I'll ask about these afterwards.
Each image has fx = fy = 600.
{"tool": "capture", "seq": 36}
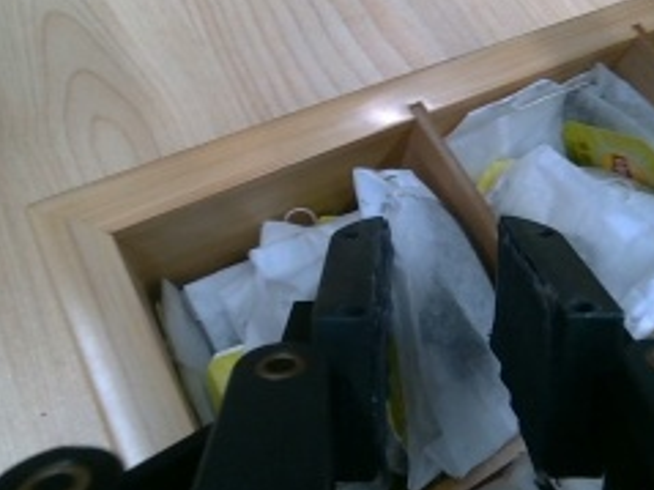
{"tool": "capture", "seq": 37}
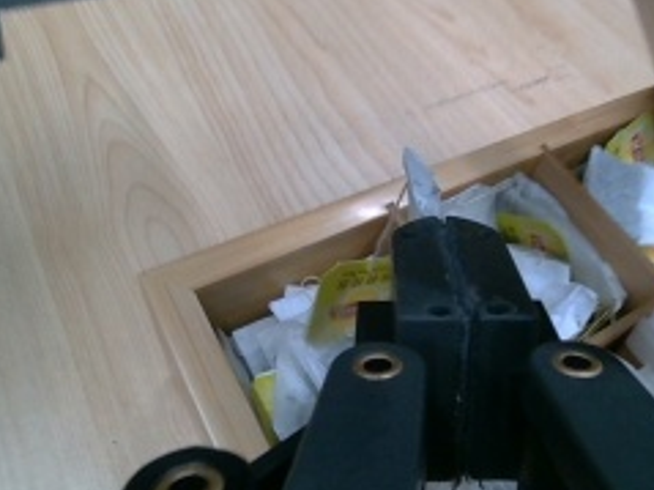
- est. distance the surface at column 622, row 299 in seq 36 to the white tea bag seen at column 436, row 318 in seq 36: 4.9 cm
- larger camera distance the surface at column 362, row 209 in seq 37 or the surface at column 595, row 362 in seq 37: the surface at column 362, row 209 in seq 37
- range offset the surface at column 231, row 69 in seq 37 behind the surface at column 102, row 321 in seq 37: 8.8 cm
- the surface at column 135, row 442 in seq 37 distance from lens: 22.2 cm
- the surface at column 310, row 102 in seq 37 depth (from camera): 32.6 cm
